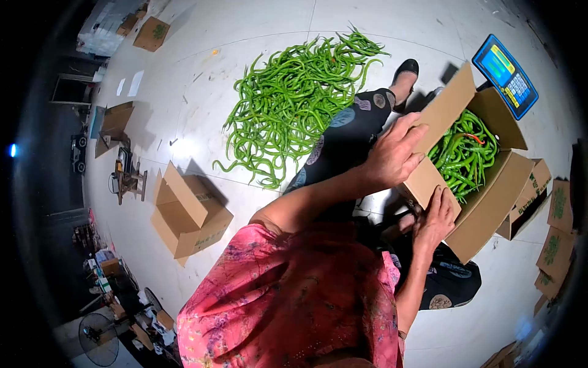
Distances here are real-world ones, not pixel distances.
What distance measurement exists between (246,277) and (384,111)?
0.47 meters

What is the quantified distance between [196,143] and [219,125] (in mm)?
204

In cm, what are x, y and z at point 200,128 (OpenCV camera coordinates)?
(-57.0, -32.8, 94.2)

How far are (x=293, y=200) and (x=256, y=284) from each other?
167mm

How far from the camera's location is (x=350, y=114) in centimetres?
33.8

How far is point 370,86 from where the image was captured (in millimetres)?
671

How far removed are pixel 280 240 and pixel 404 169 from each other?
0.24 m

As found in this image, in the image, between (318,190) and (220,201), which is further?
(220,201)

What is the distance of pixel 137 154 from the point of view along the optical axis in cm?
121.3

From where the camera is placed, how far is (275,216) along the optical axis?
13.22 inches

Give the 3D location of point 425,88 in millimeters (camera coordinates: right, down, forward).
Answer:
(573, -445, 632)

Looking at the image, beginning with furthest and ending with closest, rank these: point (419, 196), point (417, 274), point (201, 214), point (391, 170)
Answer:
point (201, 214) → point (419, 196) → point (417, 274) → point (391, 170)

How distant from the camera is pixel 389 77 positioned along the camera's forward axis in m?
0.65

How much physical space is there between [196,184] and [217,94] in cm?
50.3

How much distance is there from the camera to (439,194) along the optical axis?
34.7 centimetres

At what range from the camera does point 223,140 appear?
34.91 inches

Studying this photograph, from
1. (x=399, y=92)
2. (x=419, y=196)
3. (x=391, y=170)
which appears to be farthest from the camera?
(x=399, y=92)

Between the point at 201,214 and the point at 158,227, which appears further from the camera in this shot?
the point at 158,227

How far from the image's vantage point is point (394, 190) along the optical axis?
0.70 m

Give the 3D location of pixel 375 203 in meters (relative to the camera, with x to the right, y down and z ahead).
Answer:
(0.308, 0.071, 0.722)

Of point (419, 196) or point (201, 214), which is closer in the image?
point (419, 196)

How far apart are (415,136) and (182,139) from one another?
1.20 meters

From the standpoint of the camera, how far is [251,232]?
0.30 metres
